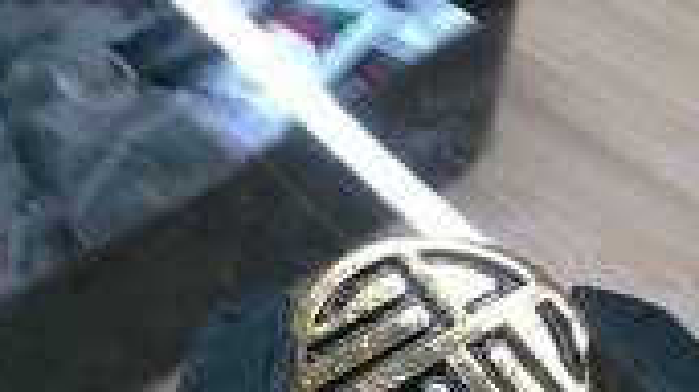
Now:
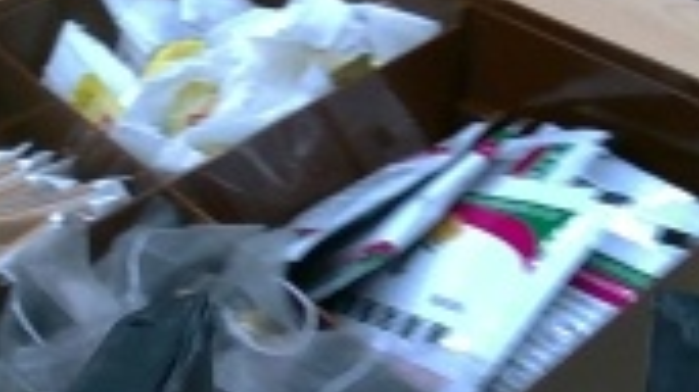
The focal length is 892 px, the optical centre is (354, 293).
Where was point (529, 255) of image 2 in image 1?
[323, 47]
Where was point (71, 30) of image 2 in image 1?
out of view
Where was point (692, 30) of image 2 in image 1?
out of view
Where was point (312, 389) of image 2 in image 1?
[123, 132]
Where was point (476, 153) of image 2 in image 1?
out of view
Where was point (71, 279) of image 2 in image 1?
out of view
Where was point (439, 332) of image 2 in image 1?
[243, 108]
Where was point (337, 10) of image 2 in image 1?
out of view
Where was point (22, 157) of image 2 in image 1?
out of view
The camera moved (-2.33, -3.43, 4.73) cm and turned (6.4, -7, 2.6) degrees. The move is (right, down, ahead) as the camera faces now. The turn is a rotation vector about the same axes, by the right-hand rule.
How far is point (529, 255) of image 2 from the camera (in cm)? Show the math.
Same point in image 1: (323, 47)
Lens distortion: small
Without the rotation = (323, 47) rotated by (-6.4, 7, -2.6) degrees = (423, 150)
Parallax in x = 423 - 529 = -106 px
Pixels from centre = 423 - 354 = 69 px
Depth = (focal length * move right - pixels from centre * move ahead) / parallax = (892 * (-2.33) - 69 * 4.73) / (-106) = (-2078.36 - 326.37) / (-106) = -2404.73 / (-106) = 22.7 cm
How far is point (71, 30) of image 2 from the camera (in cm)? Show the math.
Same point in image 1: out of view, so can't triangulate
Depth: about 32.8 cm
